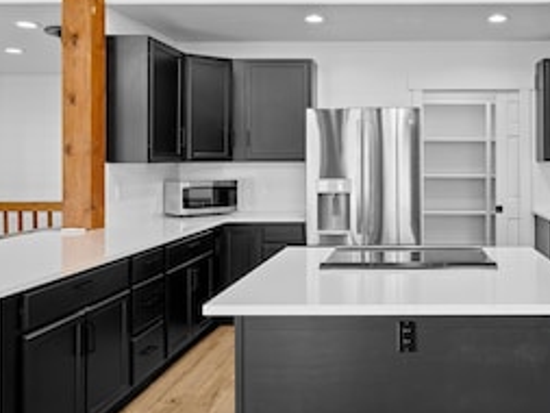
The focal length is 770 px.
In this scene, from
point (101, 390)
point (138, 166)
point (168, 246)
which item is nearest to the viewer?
point (101, 390)

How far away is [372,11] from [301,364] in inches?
120

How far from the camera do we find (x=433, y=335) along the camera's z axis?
8.66 ft

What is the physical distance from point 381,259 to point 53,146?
19.5ft

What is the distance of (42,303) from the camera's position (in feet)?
10.7

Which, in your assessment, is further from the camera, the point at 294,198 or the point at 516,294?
the point at 294,198

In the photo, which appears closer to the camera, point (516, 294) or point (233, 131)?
point (516, 294)

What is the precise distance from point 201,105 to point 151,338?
2.03 m

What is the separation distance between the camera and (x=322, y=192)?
5.80 m

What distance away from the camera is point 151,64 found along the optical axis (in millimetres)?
5216

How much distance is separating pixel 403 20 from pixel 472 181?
171 centimetres

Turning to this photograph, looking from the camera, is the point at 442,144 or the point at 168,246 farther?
the point at 442,144

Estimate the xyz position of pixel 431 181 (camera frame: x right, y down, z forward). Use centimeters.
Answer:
(134, -21, 644)

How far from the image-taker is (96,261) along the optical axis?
3704 millimetres

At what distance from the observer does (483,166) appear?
635 cm

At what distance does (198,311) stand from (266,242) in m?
0.79

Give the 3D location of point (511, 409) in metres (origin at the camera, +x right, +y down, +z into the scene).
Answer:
(0.82, 0.70, 2.59)

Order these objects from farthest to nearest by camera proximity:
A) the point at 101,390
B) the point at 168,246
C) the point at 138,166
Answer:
the point at 138,166 → the point at 168,246 → the point at 101,390

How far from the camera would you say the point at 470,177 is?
6.25 metres

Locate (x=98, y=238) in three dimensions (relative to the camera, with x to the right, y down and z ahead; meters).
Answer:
(-0.97, 0.17, 4.63)

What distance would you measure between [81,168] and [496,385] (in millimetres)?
3166

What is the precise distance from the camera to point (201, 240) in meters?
5.46

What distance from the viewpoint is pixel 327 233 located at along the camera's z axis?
19.1 feet
